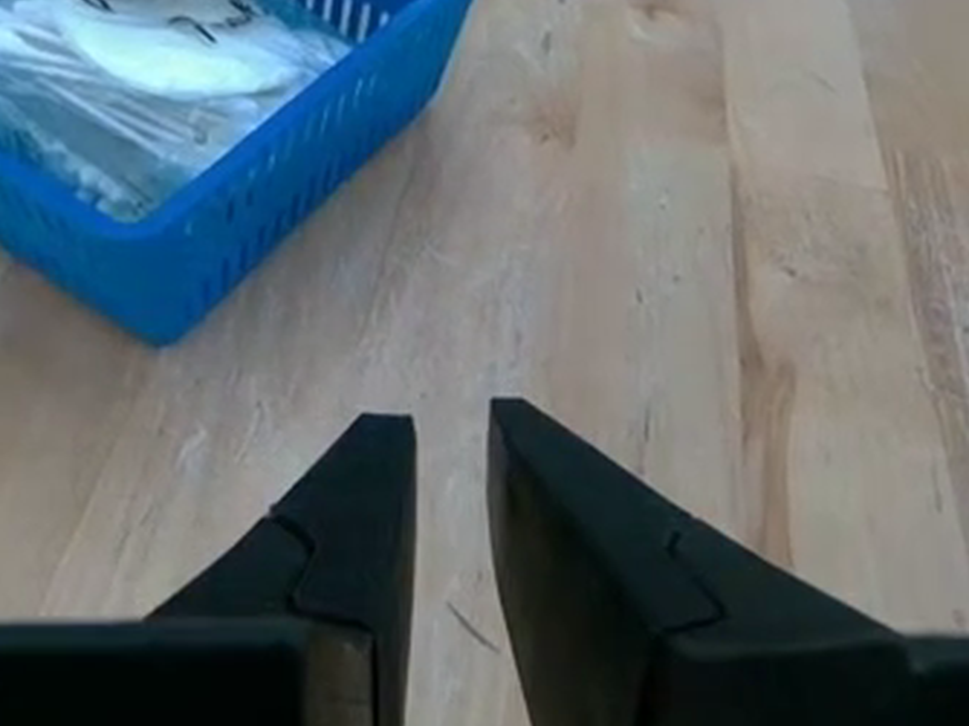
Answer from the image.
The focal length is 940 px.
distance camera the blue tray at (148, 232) ~6.9 inches
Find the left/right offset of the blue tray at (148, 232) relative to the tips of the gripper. 2.0 inches left
